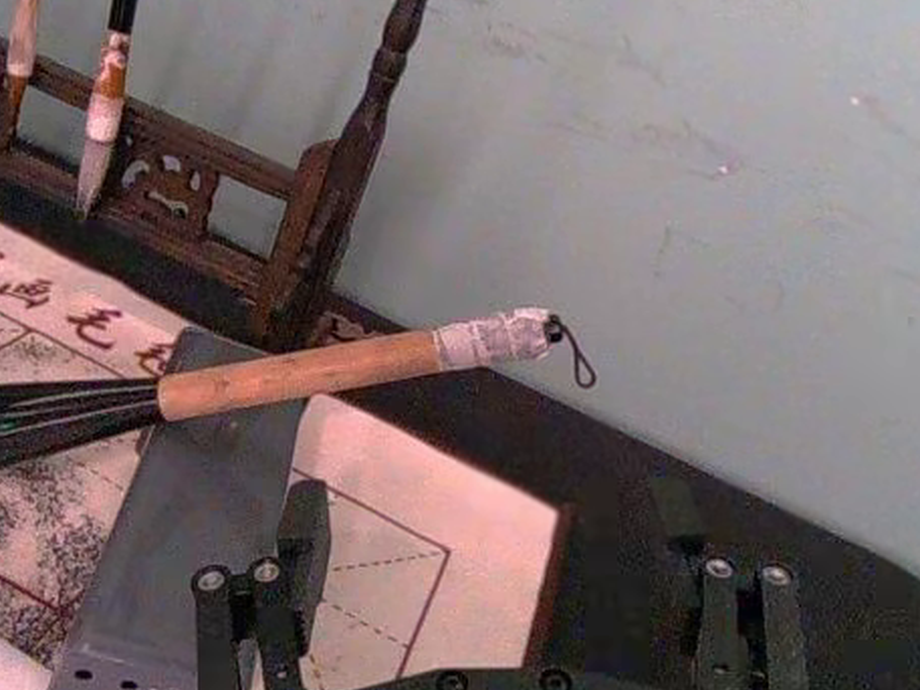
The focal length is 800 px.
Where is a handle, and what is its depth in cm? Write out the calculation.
Position in the image: (517, 333)
Edge pixels: (158, 397), (547, 330)
Apparent span = √((547 - 158)² + (397 - 330)²) = 395 px
Real span ≈ 11.2 cm
Depth = focal length × real span / apparent span = 800 × 11.2 / 395 = 22.7 cm
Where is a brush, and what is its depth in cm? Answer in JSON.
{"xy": [107, 89], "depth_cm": 30.5}
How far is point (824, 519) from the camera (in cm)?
43.2
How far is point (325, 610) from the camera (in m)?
0.274
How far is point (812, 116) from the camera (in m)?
0.365
